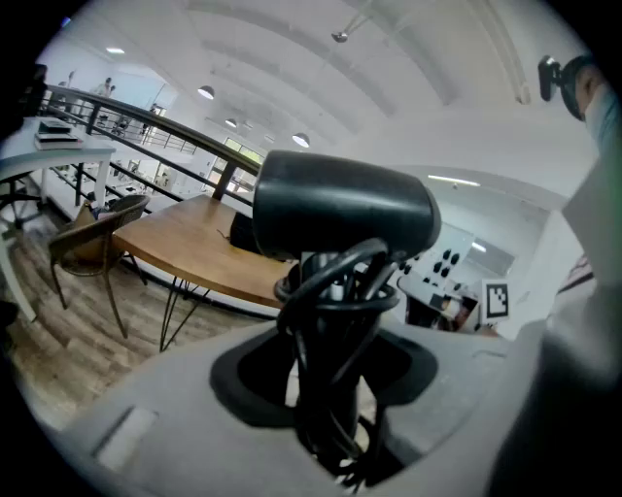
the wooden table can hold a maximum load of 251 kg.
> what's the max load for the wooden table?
the wooden table can hold up to 251 kg.
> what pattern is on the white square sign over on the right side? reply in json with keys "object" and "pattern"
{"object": "white square sign", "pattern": "black and white blocky marker"}
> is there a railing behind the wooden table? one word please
yes
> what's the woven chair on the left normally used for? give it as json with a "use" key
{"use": "sitting"}
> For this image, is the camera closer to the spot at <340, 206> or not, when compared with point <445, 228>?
Yes
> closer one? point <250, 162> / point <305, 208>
Point <305, 208>
